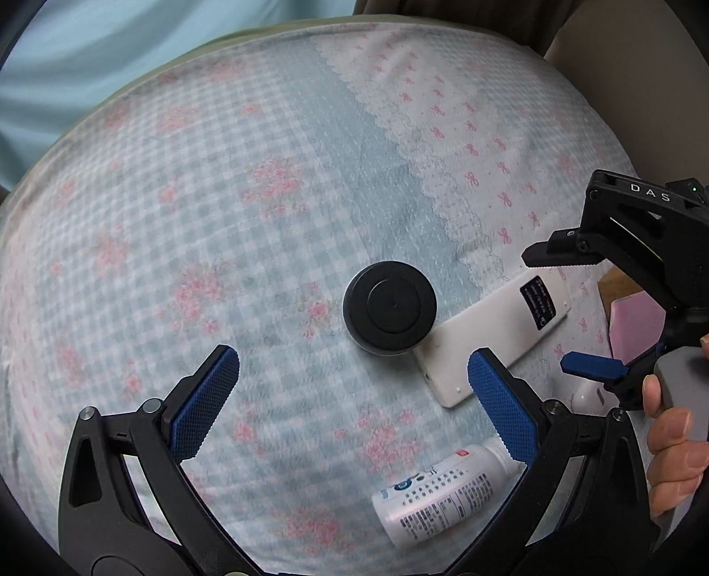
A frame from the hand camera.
Input: In the real world, how wide is the black lid at pixel (390, 301)? (in mm) Answer in a sentence.
Output: The width of the black lid at pixel (390, 301) is 51 millimetres.
